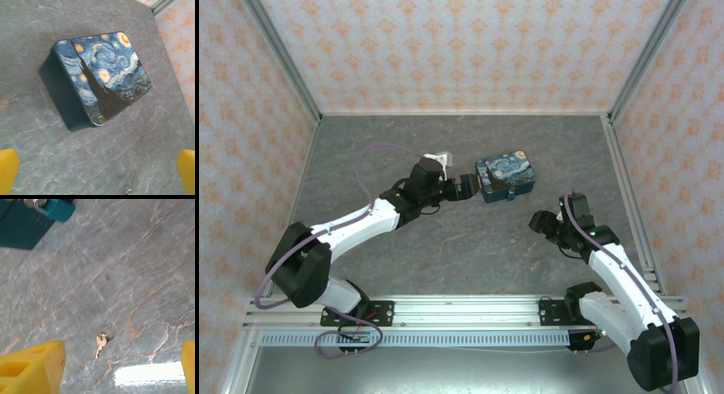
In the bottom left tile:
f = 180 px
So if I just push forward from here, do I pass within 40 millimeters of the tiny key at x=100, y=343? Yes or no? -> no
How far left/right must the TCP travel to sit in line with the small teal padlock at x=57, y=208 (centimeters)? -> 6.9 left
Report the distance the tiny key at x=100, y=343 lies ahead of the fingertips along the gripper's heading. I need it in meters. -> 0.080
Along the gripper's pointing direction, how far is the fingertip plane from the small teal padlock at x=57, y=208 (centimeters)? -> 13.7
